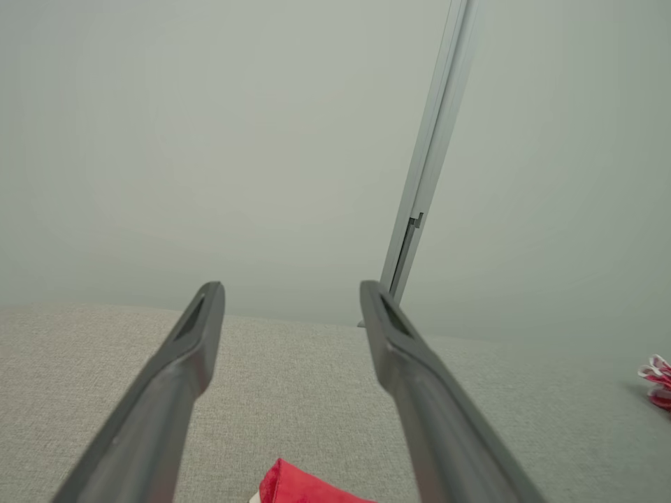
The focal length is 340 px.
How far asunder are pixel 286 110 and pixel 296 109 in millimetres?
18

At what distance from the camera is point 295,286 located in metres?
0.722

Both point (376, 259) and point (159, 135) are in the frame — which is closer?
point (159, 135)

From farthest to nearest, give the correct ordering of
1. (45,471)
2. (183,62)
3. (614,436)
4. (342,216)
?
(342,216), (183,62), (614,436), (45,471)

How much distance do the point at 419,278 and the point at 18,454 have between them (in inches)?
26.49

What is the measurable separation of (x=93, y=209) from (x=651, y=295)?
47.28 inches

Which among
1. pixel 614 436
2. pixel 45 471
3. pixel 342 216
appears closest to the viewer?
pixel 45 471

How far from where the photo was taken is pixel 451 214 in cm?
69.9

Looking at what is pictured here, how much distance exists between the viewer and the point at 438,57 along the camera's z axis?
585mm

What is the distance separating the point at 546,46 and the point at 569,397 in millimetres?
547

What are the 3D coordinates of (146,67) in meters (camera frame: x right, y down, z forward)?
(-0.303, -0.297, 0.512)

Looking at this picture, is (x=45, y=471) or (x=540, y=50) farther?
(x=540, y=50)

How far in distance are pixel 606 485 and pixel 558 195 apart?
0.554m

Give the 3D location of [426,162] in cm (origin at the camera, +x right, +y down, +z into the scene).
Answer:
(16.4, -16.3, 64.7)

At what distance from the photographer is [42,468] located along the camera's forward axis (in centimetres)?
20.8

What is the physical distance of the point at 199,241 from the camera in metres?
0.645

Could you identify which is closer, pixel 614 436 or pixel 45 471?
pixel 45 471

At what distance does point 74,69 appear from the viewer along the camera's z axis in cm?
49.0

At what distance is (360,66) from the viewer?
0.574 meters

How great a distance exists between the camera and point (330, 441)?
28.0 cm

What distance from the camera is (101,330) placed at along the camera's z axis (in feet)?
1.220

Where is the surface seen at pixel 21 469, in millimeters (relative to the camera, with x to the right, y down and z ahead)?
(-208, 147, 203)

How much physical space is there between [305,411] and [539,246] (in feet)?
2.141
